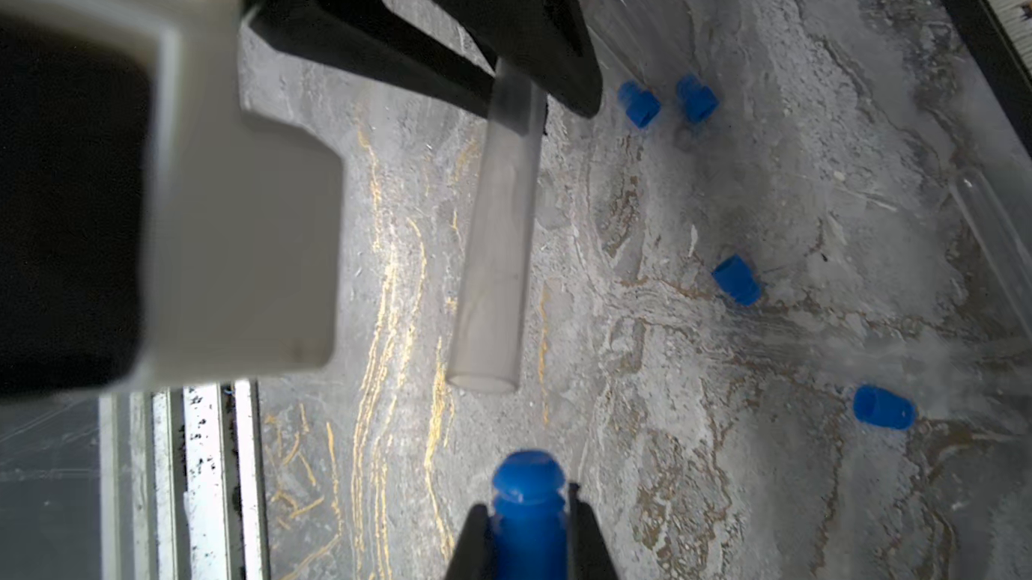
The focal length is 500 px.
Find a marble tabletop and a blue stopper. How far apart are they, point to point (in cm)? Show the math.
Marble tabletop: at (781, 511), depth ~ 23.4 cm
Blue stopper: at (530, 545), depth ~ 8.4 cm
Offset across the image ~ 13.1 cm
Depth offset = 23.4 - 8.4 = 15.0 cm
Total distance = sqrt(offset across the image**2 + depth offset**2) = sqrt(13.1**2 + 15.0**2) = 19.9 cm
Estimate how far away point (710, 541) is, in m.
0.235
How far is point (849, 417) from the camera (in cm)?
23.7
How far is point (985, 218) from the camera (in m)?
0.238
